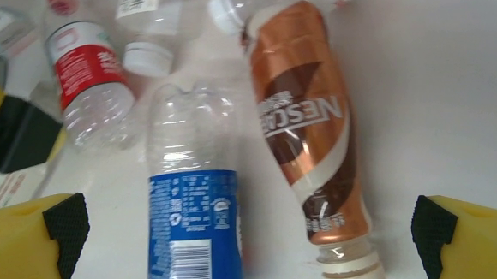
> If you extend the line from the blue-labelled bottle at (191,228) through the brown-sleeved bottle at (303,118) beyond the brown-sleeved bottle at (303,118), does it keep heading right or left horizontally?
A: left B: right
B
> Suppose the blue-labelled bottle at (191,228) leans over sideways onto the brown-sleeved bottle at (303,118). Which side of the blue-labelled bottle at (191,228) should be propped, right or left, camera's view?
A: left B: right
B
